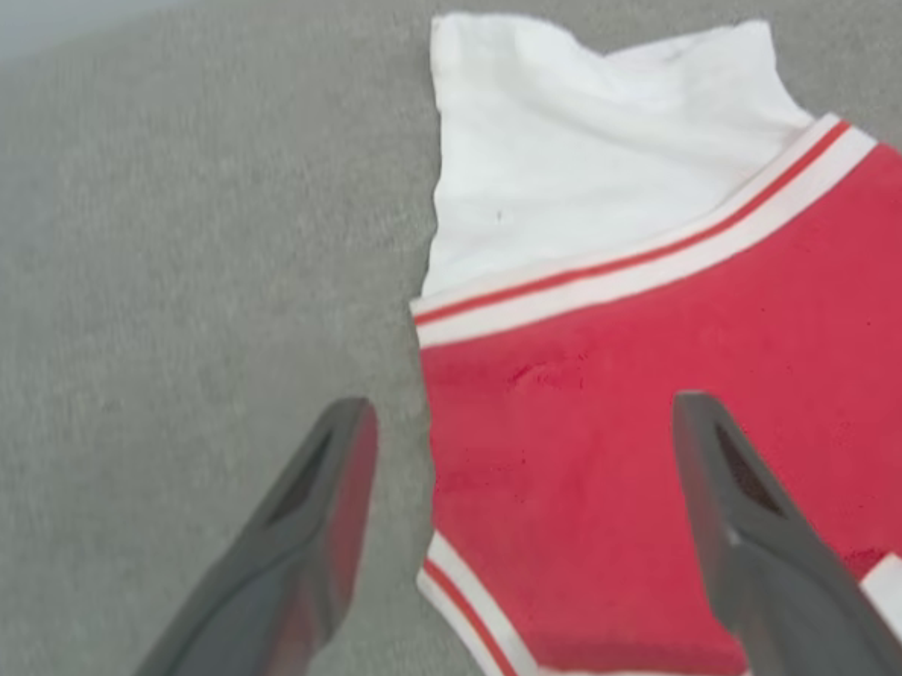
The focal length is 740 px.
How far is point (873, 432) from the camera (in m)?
0.229
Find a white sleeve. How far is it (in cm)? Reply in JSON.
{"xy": [596, 143], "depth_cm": 25.6}
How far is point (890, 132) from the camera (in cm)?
26.3
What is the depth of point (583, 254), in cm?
24.6
